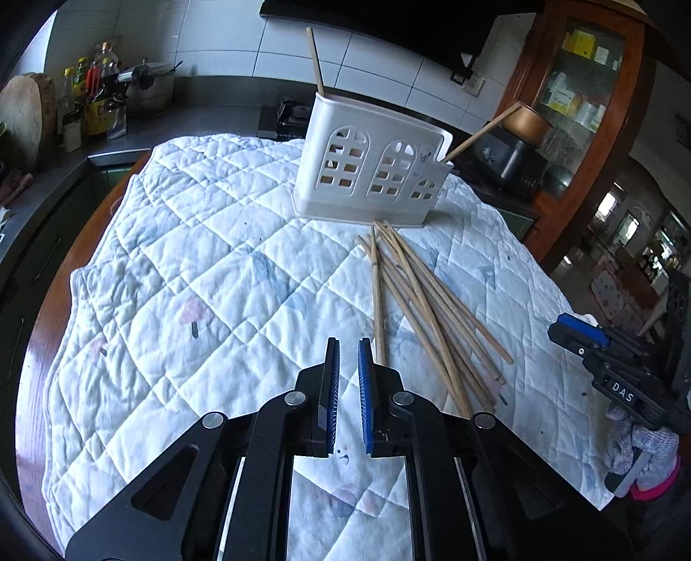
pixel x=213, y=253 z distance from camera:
0.231m
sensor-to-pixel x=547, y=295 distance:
0.371m
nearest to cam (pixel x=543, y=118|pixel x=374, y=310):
pixel x=374, y=310
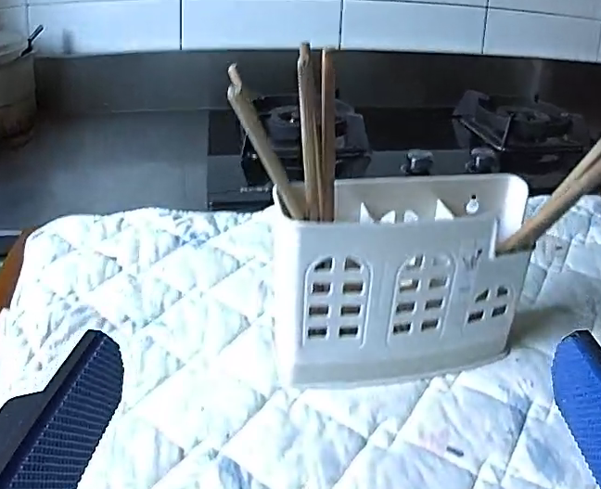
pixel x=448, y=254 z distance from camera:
0.381m
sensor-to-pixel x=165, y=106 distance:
1.107m
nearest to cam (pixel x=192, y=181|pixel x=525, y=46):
pixel x=192, y=181
